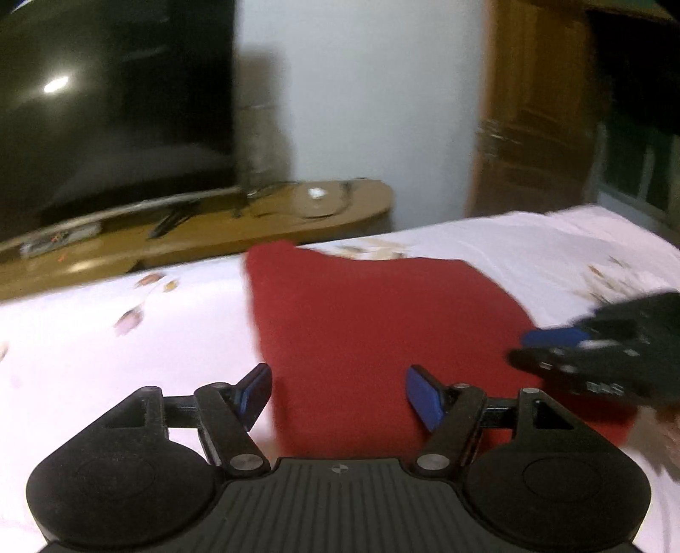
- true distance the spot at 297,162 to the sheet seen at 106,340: 89.1 centimeters
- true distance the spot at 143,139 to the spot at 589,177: 211.9 centimeters
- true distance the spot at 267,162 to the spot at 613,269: 84.9 centimeters
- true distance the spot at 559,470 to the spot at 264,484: 6.4 centimeters
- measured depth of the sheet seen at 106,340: 22.9 centimeters
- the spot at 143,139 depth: 55.5 centimeters
